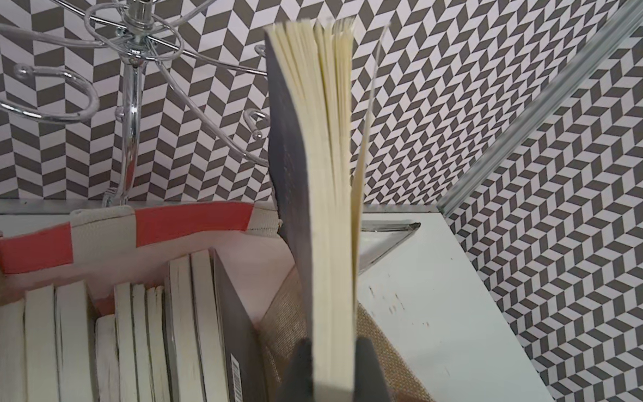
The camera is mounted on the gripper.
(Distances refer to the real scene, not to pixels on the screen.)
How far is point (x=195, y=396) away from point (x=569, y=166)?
774 millimetres
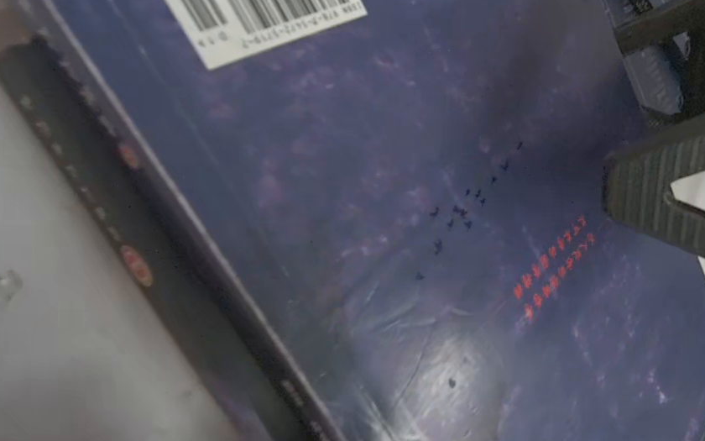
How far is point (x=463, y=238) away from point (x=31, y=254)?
85 millimetres
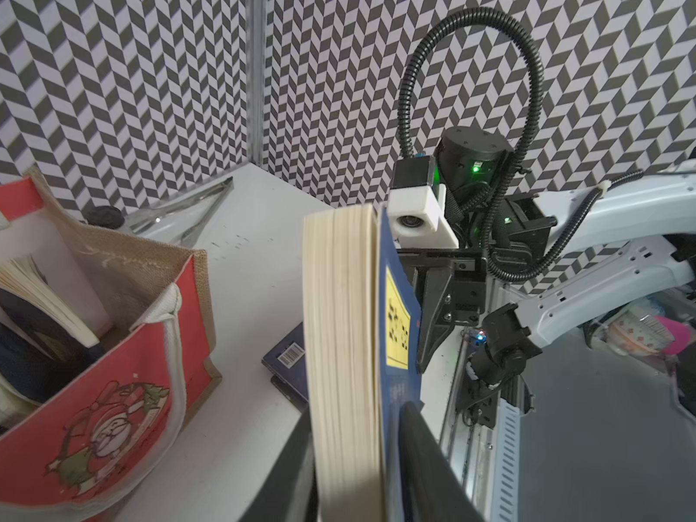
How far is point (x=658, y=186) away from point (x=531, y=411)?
407 millimetres
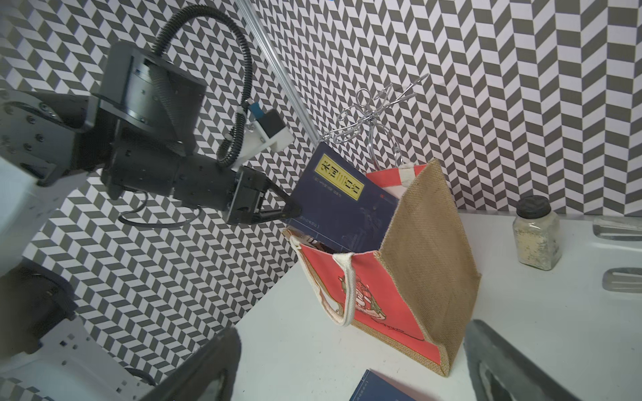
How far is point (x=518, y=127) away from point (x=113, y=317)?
1015 millimetres
